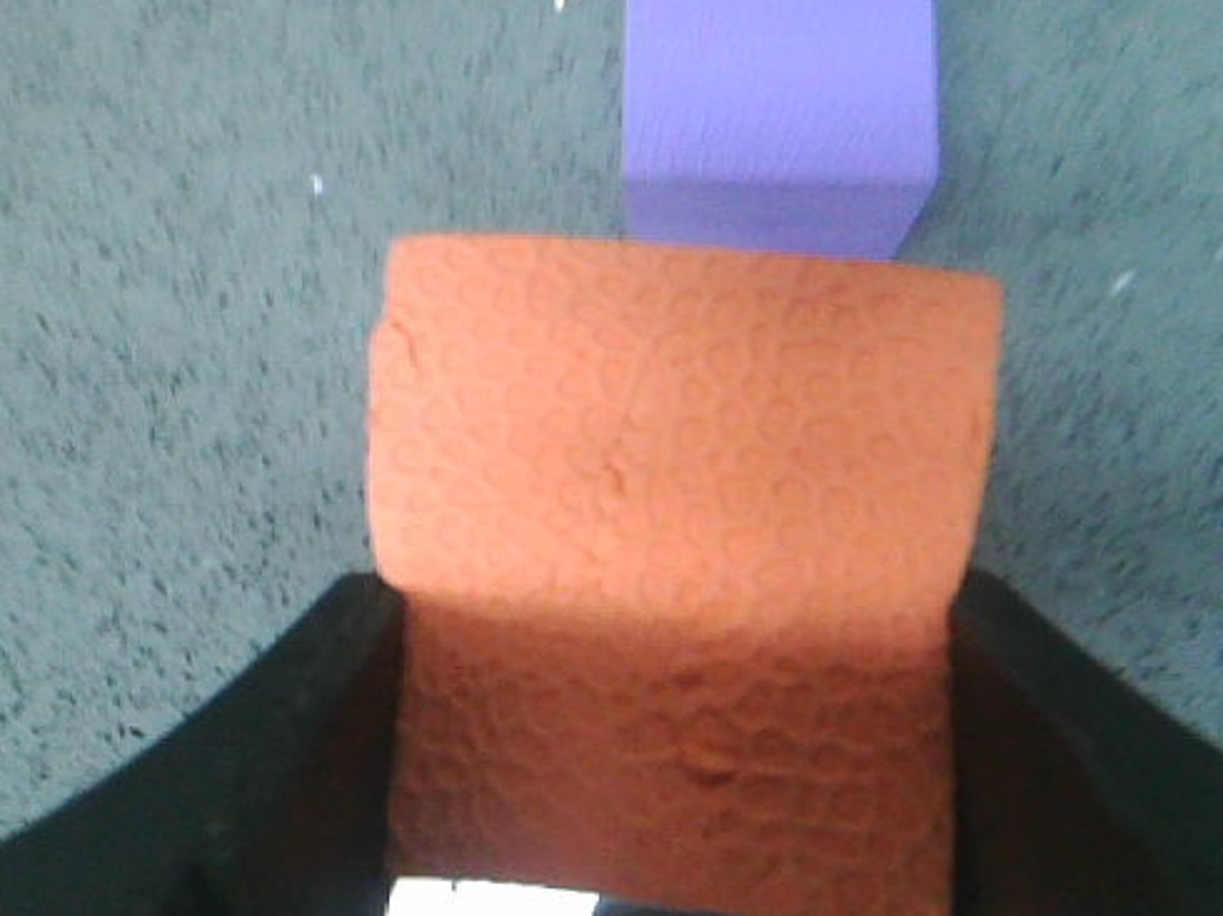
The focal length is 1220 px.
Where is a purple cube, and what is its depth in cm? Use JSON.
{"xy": [779, 71], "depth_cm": 23.4}
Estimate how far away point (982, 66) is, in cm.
29.9
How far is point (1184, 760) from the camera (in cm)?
8.1
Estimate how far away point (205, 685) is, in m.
0.274
